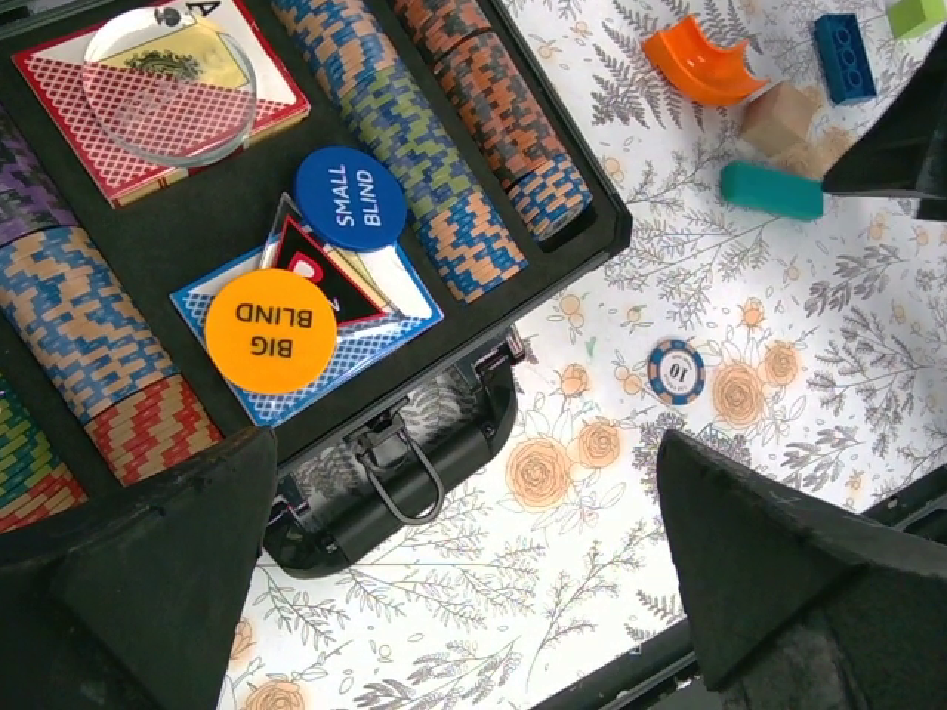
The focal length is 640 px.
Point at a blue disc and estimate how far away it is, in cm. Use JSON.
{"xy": [348, 193], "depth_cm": 26.5}
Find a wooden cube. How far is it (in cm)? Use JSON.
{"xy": [783, 110], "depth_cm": 40.4}
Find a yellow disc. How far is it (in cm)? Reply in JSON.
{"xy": [270, 317], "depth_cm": 24.2}
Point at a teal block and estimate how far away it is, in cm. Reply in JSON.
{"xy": [761, 188], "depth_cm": 41.3}
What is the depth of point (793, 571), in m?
0.084
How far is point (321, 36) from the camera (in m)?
0.272
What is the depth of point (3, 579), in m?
0.064
